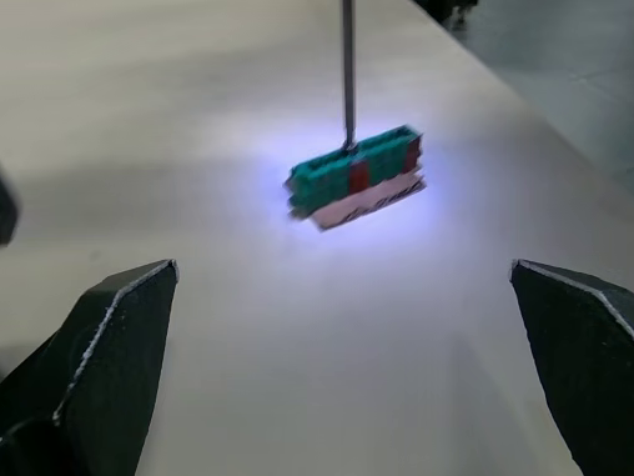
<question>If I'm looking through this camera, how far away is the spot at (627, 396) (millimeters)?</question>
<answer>67 millimeters</answer>
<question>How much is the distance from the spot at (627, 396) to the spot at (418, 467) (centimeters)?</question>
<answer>4.7 centimeters</answer>
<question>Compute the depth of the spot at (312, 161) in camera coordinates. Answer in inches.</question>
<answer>5.9 inches</answer>
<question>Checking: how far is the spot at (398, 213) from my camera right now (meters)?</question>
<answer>0.156 meters</answer>
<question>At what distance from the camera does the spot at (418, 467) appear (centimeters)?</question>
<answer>10.0 centimeters</answer>
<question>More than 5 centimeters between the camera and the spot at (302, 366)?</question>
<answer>yes</answer>
